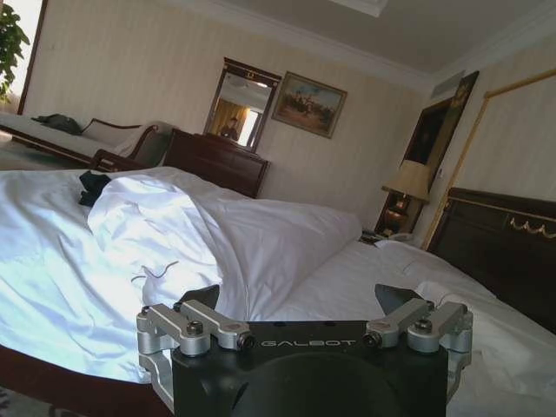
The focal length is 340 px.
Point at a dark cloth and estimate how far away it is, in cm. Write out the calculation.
Location: (93, 182)
Edges: (79, 201), (97, 175)
Apparent size = √((97 - 79)² + (201 - 175)²) = 32 px
Real size ≈ 9.8 cm
Distance from the camera = focal length × real size / apparent size = 340 × 9.8 / 32 = 104.1 cm
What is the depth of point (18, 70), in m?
4.237
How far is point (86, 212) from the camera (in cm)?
99.3
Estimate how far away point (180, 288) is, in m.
0.744
